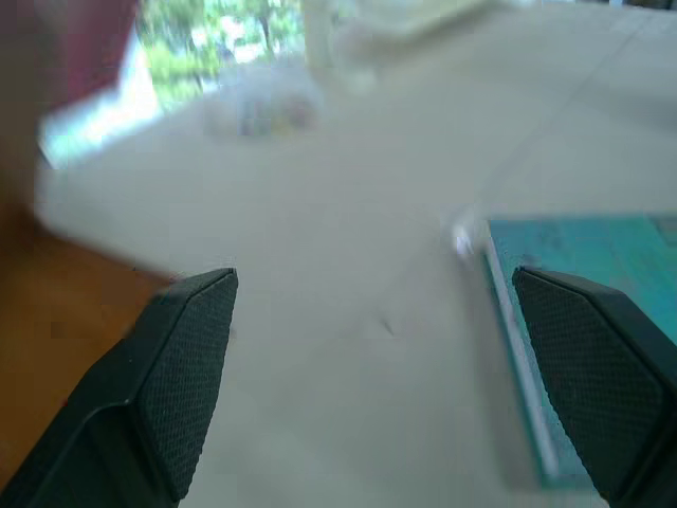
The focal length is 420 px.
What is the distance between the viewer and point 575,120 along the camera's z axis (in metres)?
0.424

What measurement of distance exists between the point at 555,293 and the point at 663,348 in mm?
23

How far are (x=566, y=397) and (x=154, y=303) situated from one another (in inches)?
3.19

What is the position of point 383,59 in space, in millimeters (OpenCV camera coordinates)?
(61, -272, 567)

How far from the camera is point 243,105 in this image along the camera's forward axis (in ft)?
1.629

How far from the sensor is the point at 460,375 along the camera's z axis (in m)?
0.241

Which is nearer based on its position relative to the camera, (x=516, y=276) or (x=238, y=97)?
(x=516, y=276)

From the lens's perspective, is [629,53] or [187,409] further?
[629,53]

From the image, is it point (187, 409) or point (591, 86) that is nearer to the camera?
point (187, 409)

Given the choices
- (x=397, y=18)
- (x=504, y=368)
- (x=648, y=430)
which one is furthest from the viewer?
(x=397, y=18)

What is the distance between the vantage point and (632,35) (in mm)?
565

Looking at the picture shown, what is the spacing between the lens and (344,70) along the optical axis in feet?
1.777

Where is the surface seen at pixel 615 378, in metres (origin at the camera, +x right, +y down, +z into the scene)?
(0.045, 0.020, 0.067)

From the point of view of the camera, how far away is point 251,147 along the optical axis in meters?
0.434

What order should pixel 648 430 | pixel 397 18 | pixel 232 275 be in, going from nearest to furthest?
pixel 648 430 < pixel 232 275 < pixel 397 18

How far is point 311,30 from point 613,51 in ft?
1.281

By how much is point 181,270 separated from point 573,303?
29.3 cm

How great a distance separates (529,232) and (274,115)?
312 millimetres

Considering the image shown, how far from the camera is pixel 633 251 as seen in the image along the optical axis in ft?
0.851

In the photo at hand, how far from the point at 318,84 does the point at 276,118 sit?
4.00 inches

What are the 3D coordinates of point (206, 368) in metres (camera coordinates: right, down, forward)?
(-0.026, 0.022, 0.081)

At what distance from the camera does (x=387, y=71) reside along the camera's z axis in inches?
21.26

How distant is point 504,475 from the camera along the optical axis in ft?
0.653
